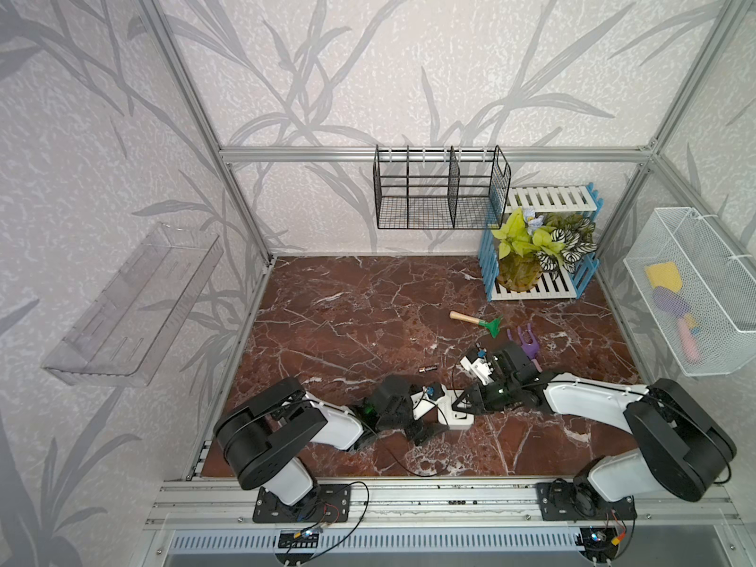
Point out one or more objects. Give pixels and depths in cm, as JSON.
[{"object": "green rake wooden handle", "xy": [493, 325], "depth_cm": 104.4}, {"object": "potted plant glass jar", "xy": [535, 246], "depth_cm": 91.7}, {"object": "blue white slatted crate", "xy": [569, 282], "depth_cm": 113.8}, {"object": "aluminium front rail", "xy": [376, 502], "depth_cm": 76.6}]
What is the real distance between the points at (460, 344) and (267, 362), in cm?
54.7
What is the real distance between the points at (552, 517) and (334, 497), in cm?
46.5
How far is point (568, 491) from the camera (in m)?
0.761
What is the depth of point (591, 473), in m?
0.641
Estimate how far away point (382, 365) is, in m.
0.969
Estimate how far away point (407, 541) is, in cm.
71.1
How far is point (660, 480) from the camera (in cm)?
46.9
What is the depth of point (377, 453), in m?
0.821
